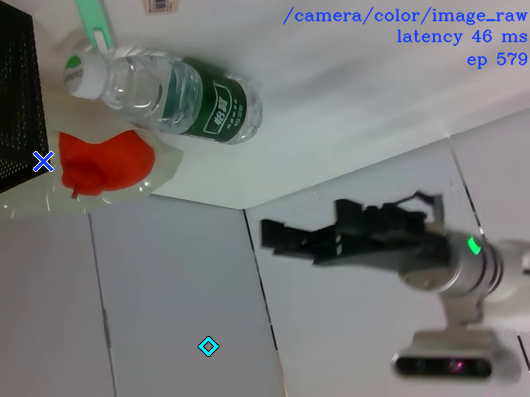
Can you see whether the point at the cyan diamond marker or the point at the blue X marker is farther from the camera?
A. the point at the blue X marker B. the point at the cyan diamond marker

B. the point at the cyan diamond marker

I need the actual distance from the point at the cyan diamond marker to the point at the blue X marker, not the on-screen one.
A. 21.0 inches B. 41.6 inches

A. 21.0 inches

